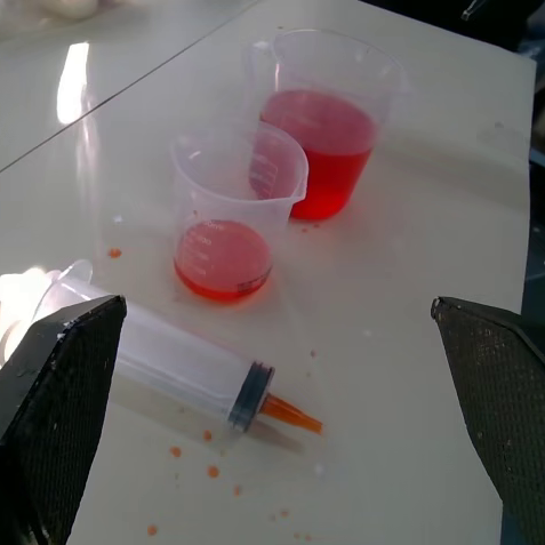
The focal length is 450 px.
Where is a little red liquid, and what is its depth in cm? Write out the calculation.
Location: (222, 257)
Opposite edges: (178, 245), (268, 275)
Span in pixels = sqrt((268 - 178)^2 + (275 - 245)^2) = 95 px
Actual span ≈ 6.0 cm
Distance from the camera = focal length * actual span / span in pixels = 450 * 6.0 / 95 = 28.4 cm
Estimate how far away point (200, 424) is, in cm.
23.5
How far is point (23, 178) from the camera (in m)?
0.34
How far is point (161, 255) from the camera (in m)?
0.31
